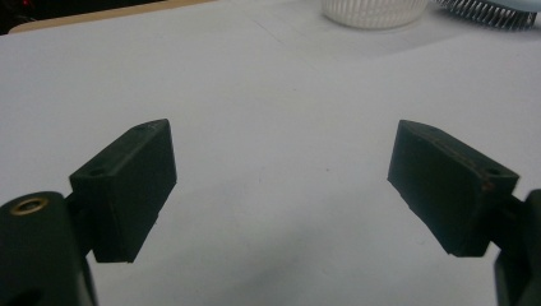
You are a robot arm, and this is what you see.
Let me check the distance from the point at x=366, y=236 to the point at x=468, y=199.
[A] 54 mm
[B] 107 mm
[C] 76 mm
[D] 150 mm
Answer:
C
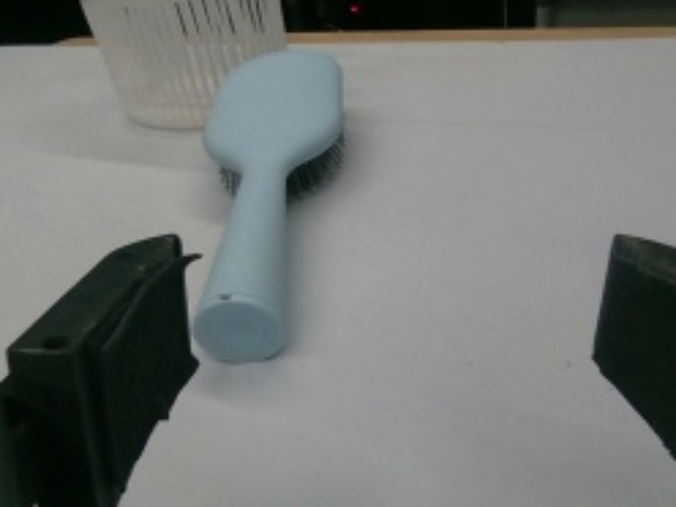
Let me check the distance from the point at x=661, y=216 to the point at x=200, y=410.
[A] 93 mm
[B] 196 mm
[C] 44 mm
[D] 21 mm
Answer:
B
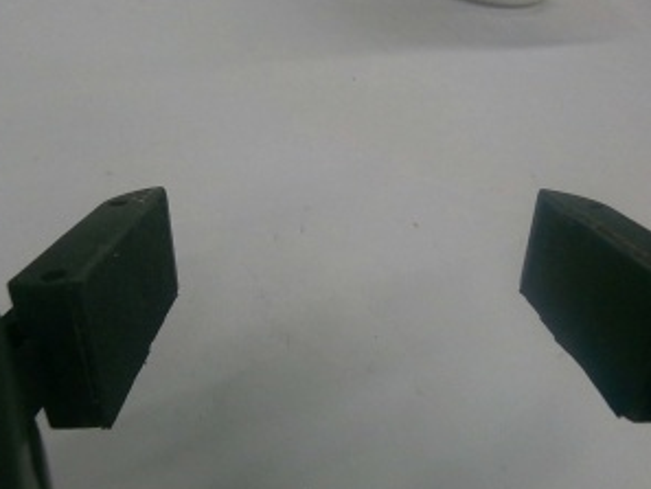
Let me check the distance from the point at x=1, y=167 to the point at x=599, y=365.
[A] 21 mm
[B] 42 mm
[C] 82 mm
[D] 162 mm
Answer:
D
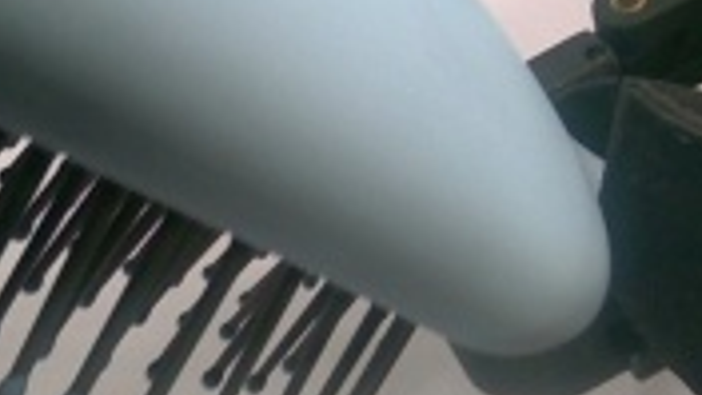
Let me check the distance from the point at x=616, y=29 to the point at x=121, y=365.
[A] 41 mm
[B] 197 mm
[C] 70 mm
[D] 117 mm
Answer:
D
